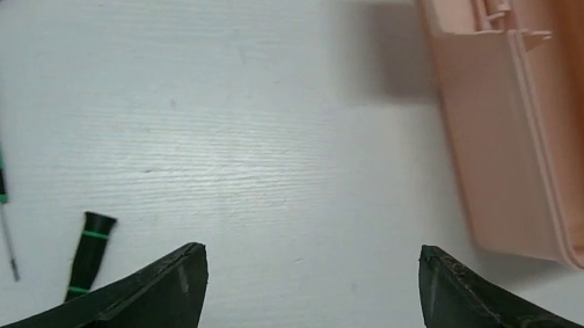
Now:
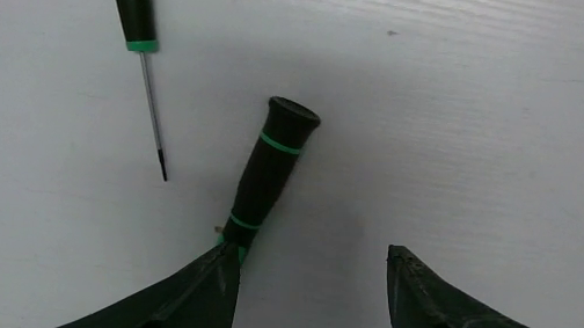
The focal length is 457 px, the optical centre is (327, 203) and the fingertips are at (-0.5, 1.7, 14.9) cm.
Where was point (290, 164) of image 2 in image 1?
[104, 245]
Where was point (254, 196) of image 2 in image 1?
[84, 271]
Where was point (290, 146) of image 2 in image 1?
[103, 233]
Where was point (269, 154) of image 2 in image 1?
[90, 241]
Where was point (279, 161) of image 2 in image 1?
[97, 244]
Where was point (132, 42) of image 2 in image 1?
out of view
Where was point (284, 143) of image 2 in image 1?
[99, 231]
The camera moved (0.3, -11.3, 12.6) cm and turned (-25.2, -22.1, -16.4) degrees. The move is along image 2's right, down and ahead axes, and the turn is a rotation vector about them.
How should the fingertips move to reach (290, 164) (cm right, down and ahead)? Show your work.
In image 1: (104, 245)
Lens distortion: small
With the camera's turn undone = (104, 245) rotated by (25.2, 22.1, 16.4) degrees = (313, 4)
Disparity in y = 4 − 164 = -160 px
Pixels from centre = 4 − 203 = -199 px
Depth = (focal length × move down − pixels from centre × move ahead) / disparity = (457 × (-11.3) − (-199) × 12.6) / (-160) = (-5164.1 − (-2507.4)) / (-160) = -2656.7 / (-160) = 16.6 cm
Right of the camera = (x − centre x) × depth / focal length = (290 − 327) × 16.6 / 457 = -1.3 cm
Down from the camera = (y − centre y) × depth / focal length = (164 − 203) × 16.6 / 457 = -1.4 cm
Offset = (right, down, depth) − fingertips = (-1.3, -1.4, 16.6) − (-0.5, 1.7, 14.9) = (-0.8, -3.1, 1.7) cm
Between the fingers? no
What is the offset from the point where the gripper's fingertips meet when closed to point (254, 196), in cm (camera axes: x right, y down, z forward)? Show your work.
In image 1: (84, 271)
Lens distortion: small
With the camera's turn undone = (84, 271) rotated by (25.2, 22.1, 16.4) degrees = (292, 26)
Disparity in y = 26 − 196 = -170 px
Pixels from centre = 26 − 203 = -177 px
Depth = (focal length × move down − pixels from centre × move ahead) / disparity = (457 × (-11.3) − (-177) × 12.6) / (-170) = (-5164.1 − (-2230.2)) / (-170) = -2933.9 / (-170) = 17.3 cm
Right of the camera = (x − centre x) × depth / focal length = (254 − 327) × 17.3 / 457 = -2.8 cm
Down from the camera = (y − centre y) × depth / focal length = (196 − 203) × 17.3 / 457 = -0.3 cm
Offset = (right, down, depth) − fingertips = (-2.8, -0.3, 17.3) − (-0.5, 1.7, 14.9) = (-2.3, -2.0, 2.4) cm
Between the fingers? no
